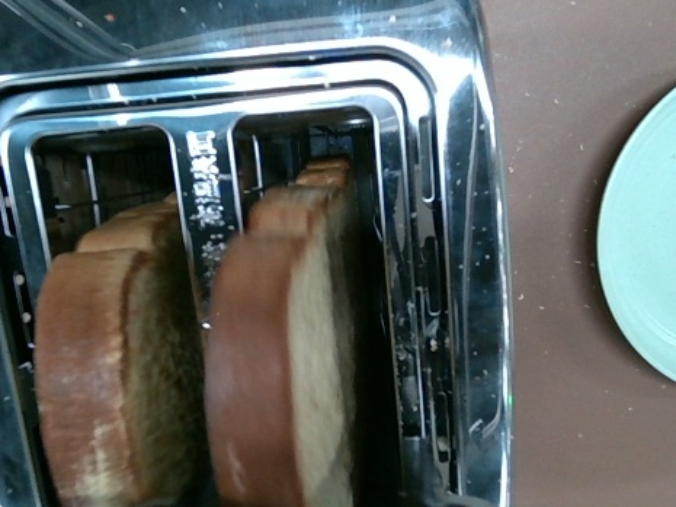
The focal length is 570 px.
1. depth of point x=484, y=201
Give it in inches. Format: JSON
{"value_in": 5.7}
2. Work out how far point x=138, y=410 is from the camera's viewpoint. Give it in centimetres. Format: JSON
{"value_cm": 12.3}
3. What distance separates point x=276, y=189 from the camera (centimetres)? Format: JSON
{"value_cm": 13.3}
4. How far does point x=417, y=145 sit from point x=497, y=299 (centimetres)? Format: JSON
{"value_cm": 4.6}
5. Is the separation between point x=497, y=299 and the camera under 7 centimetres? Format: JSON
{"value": false}
